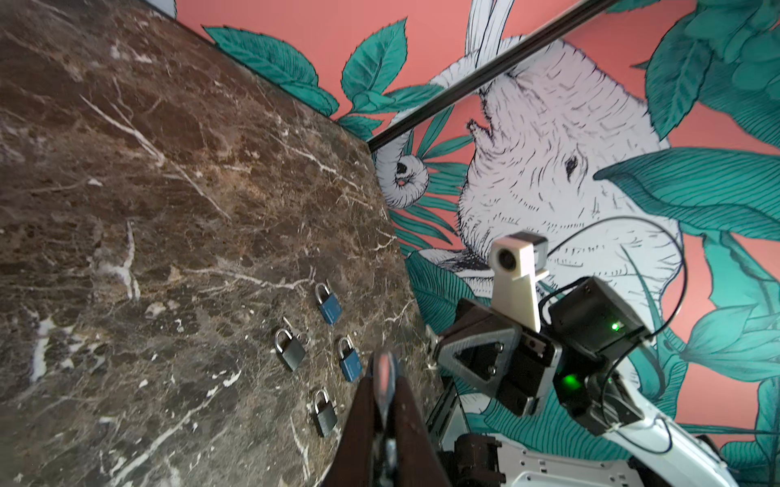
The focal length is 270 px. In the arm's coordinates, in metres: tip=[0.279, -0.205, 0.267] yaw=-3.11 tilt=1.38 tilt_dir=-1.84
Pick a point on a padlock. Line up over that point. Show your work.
Padlock: pixel (382, 368)
Going straight down, the gripper lands at: (85, 456)
Gap right in the image ≈ -0.009 m, ignoring height (the point only appears right of the landing spot because of the viewpoint)
Gap up in the image ≈ 0.004 m
Image right, in the arm's axes = (cos(yaw), sin(yaw)) = (cos(-3.11), sin(-3.11)) = (-1.000, -0.032)
Image up, in the arm's axes = (-sin(yaw), cos(yaw)) = (0.032, -1.000)
Move = gap right * image right + gap up * image up = -0.009 * (-1.000, -0.032) + 0.004 * (0.032, -1.000) = (0.009, -0.004) m
Target = tip + move = (0.279, -0.205) + (0.009, -0.004) = (0.288, -0.209) m
Length of the move = sqrt(0.009^2 + (-0.004)^2) = 0.010 m
Lined up to begin with (within 0.02 m)? 0.010 < 0.02, so yes
